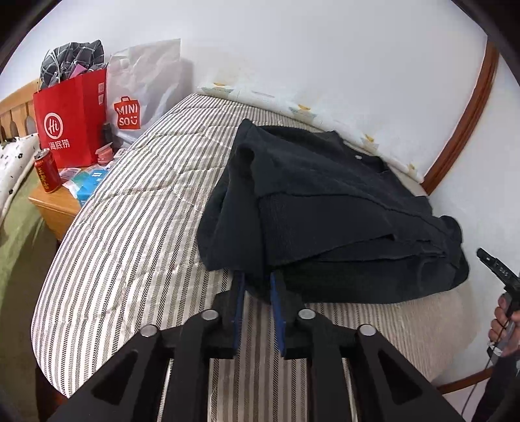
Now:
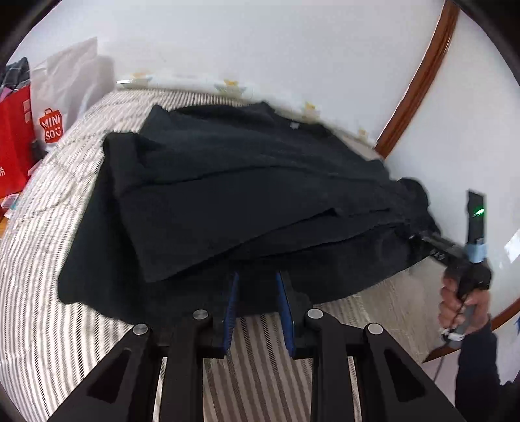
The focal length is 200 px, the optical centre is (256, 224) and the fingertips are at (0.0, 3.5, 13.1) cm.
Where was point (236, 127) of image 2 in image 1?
[316, 153]
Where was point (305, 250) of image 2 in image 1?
[370, 263]
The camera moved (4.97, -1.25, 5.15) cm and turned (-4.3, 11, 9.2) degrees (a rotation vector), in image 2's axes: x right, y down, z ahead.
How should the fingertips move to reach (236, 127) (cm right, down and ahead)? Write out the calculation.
In image 1: (316, 153)
Lens distortion: too large to triangulate
Depth by eye ≈ 28.7 cm
Right of the camera ≈ -3.2 cm
Down from the camera ≈ -15.2 cm
Offset = (right, down, depth) - fingertips = (-3.2, -15.2, 28.7) - (0.0, 3.5, 13.1) = (-3.2, -18.7, 15.6) cm
Between the fingers? no
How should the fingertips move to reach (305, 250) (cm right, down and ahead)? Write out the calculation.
In image 1: (370, 263)
Lens distortion: too large to triangulate
Depth by eye ≈ 17.0 cm
Right of the camera ≈ 4.3 cm
Down from the camera ≈ 2.3 cm
Offset = (right, down, depth) - fingertips = (4.3, 2.3, 17.0) - (0.0, 3.5, 13.1) = (4.3, -1.2, 3.9) cm
Between the fingers? no
